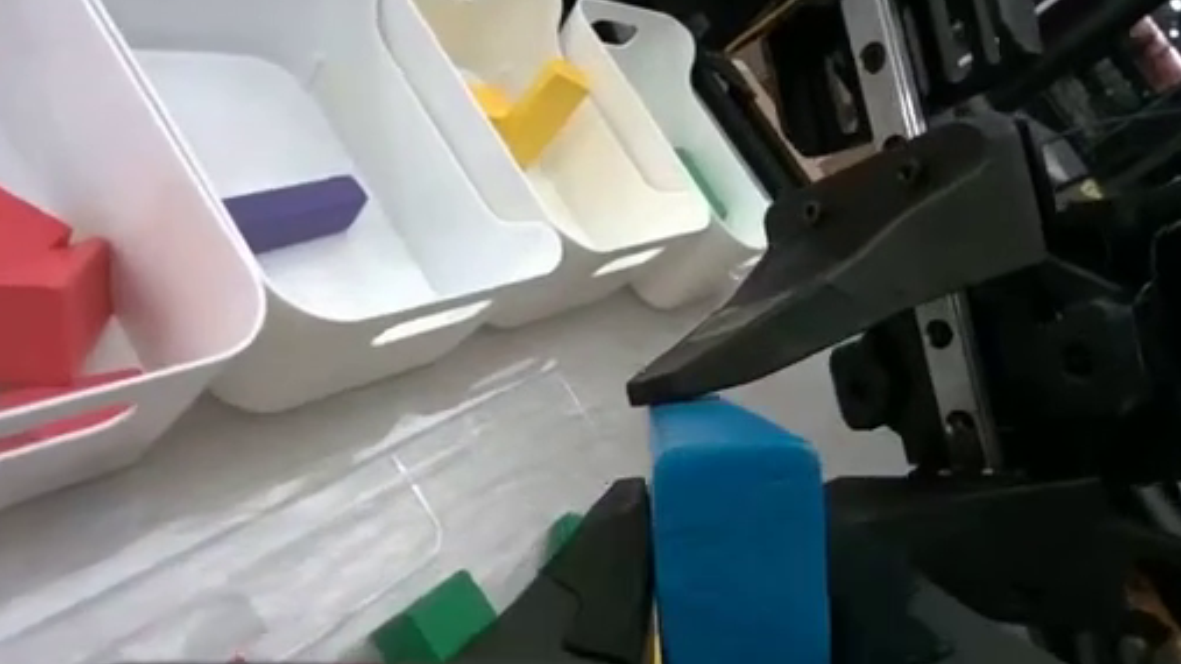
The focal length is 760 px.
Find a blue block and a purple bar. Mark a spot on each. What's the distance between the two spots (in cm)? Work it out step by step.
Blue block: pixel (734, 488), depth: about 6.9 cm
Purple bar: pixel (294, 215), depth: about 31.7 cm
Difference in the image plane: about 16.8 cm
Depth difference = 31.7 - 6.9 = 24.8 cm
Distance = sqrt(difference in the image plane^2 + depth difference^2) = sqrt(16.8^2 + 24.8^2) = 30.0 cm
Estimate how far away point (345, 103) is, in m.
0.37
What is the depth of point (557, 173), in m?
0.48
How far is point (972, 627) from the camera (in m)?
0.07
